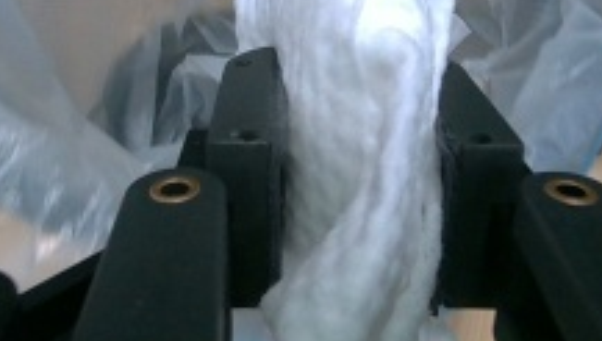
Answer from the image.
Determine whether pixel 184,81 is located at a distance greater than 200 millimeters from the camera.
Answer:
yep
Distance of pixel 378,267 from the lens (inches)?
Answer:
About 3.3 inches from the camera.
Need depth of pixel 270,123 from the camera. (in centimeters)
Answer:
I'd estimate 8.6 centimeters.
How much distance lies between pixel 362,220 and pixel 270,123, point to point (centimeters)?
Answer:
Around 1.9 centimeters.
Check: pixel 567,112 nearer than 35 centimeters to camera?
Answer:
yep
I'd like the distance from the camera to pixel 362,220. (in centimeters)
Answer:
8.6 centimeters from the camera.
